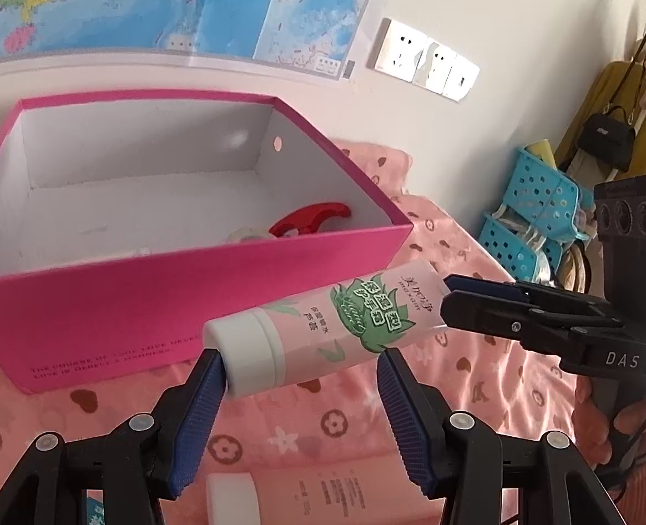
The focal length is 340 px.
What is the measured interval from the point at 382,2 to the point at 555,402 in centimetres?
54.5

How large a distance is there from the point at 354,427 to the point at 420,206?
40.6 cm

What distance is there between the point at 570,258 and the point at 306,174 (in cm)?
110.9

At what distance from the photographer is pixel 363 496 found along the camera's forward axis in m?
0.156

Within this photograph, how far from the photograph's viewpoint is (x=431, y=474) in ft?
0.208

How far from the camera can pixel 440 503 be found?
0.176 metres

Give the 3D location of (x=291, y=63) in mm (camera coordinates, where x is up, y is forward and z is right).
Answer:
(249, 375, -36)

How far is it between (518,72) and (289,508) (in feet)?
2.775

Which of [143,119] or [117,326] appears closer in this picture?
[117,326]

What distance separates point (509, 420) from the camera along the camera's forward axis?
263 mm

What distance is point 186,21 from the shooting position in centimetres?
27.4

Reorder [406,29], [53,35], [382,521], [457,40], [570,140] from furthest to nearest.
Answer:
[570,140], [457,40], [406,29], [53,35], [382,521]

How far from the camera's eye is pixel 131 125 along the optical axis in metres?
0.292

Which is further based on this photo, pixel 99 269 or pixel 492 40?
pixel 492 40

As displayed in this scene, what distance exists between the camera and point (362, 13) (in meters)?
0.364

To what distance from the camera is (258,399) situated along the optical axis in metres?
0.216

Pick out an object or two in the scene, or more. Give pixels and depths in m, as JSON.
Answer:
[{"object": "open pink box", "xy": [168, 316], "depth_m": 0.174}]

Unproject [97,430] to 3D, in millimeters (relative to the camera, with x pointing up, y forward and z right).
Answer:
(-101, 154, -134)
